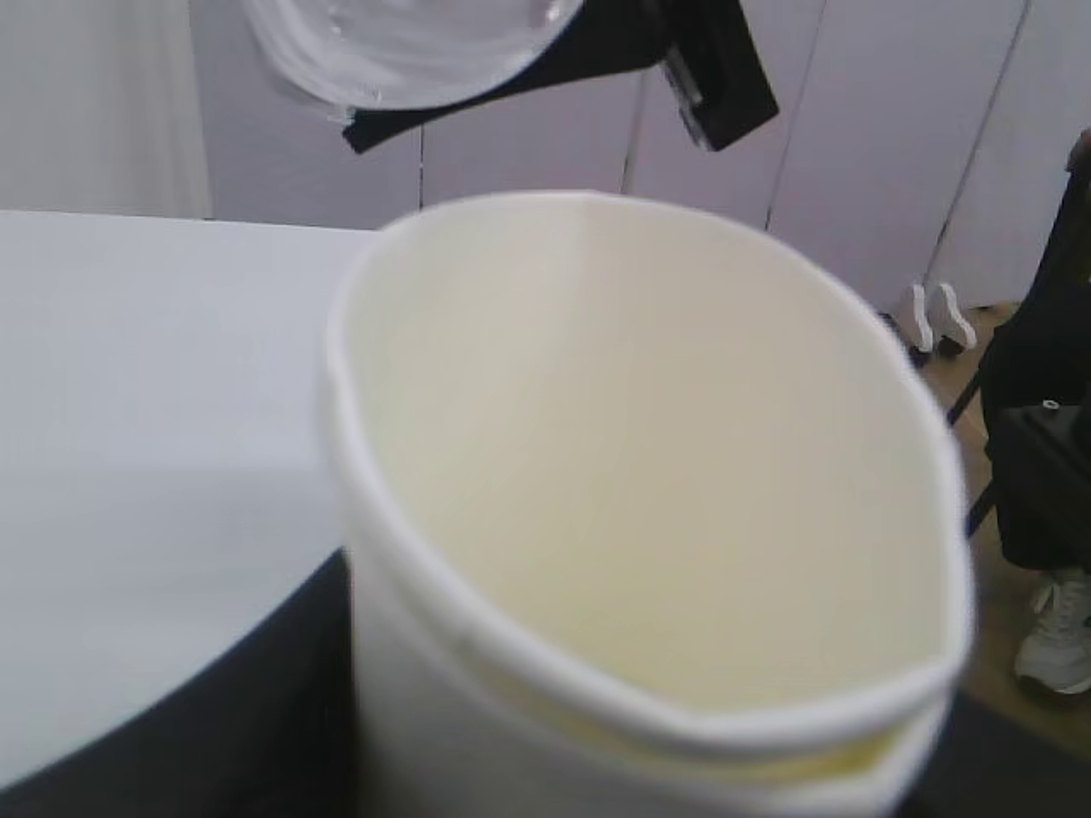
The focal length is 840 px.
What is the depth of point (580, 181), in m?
1.599
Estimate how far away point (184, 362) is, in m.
0.378
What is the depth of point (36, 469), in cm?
31.1
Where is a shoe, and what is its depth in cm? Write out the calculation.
Pixel: (1059, 631)
Edge pixels: (1052, 575), (1052, 692)
Size in pixels = 692 - 575 = 117 px
Actual size ≈ 16.9 cm
Distance = focal length * actual size / size in pixels = 840 * 16.9 / 117 = 121.3 cm
